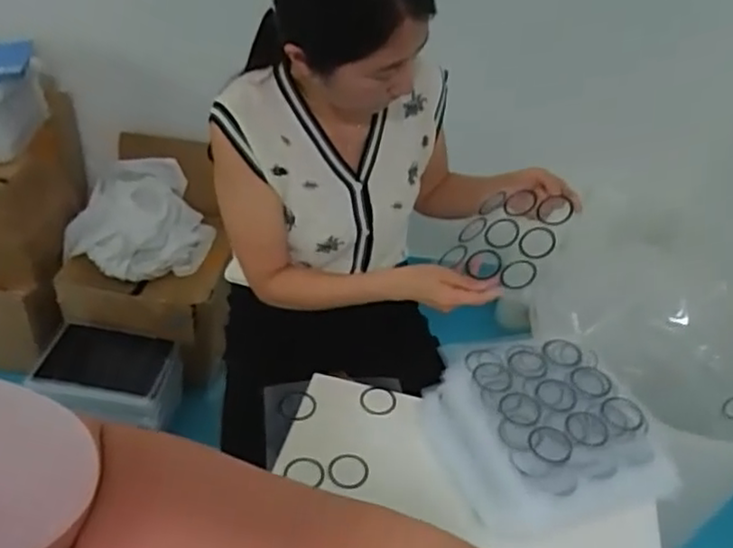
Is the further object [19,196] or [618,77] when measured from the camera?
[19,196]

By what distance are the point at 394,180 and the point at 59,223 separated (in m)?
1.113

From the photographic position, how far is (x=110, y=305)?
5.433ft

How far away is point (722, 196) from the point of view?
1498 millimetres

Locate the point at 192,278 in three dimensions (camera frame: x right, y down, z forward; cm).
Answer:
(-41.5, 1.2, 162.6)

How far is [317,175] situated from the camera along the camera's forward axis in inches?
39.26

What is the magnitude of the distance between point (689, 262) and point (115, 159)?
152.8cm

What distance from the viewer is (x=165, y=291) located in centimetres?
163.8

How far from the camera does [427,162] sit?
1120mm

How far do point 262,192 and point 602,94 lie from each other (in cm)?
66.6

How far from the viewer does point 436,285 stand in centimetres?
94.7

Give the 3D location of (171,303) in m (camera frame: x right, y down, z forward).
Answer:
(-0.469, 0.070, 1.636)

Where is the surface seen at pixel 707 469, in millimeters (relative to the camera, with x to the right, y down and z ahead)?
(544, 312, 1088)

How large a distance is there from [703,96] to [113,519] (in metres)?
1.286

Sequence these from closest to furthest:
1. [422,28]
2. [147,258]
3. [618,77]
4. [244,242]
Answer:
[422,28] → [244,242] → [618,77] → [147,258]

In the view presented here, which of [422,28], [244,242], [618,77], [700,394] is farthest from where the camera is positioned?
[700,394]

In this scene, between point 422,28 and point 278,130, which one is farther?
point 278,130

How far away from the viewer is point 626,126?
4.434 ft

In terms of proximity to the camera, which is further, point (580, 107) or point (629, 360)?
point (629, 360)

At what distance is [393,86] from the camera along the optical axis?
85.2 centimetres

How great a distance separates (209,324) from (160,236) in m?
0.243

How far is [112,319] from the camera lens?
5.463 feet

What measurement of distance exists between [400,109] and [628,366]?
31.09 inches
